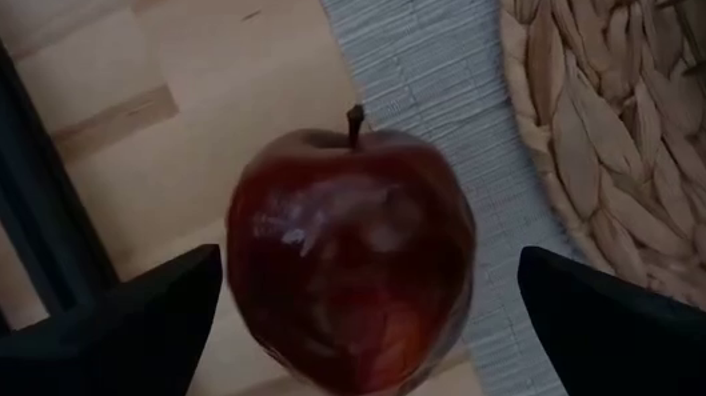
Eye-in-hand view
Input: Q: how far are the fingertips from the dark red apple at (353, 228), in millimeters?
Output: 14
